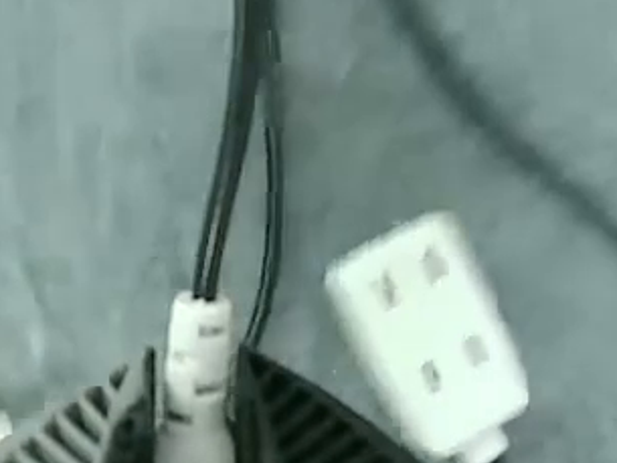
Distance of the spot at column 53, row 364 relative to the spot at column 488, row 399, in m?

The estimated distance from the spot at column 53, row 364 to the spot at column 488, row 399 is 0.101 m.

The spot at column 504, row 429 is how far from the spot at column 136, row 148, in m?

The segment joining the spot at column 136, row 148 and the spot at column 504, row 429 has a length of 0.115 m.

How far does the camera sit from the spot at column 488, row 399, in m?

Along the camera's viewing axis, the spot at column 488, row 399 is 0.209 m out.

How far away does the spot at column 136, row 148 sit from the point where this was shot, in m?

The camera is separated from the spot at column 136, row 148 by 0.220 m.

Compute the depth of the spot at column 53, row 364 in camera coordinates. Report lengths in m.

Looking through the camera, the spot at column 53, row 364 is about 0.212 m away.

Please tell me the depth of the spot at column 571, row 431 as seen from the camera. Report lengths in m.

In camera coordinates, the spot at column 571, row 431 has a depth of 0.233 m.

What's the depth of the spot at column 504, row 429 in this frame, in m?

The camera is separated from the spot at column 504, row 429 by 0.230 m.

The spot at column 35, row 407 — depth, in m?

Relative to the camera, the spot at column 35, row 407 sits at a depth of 0.211 m.

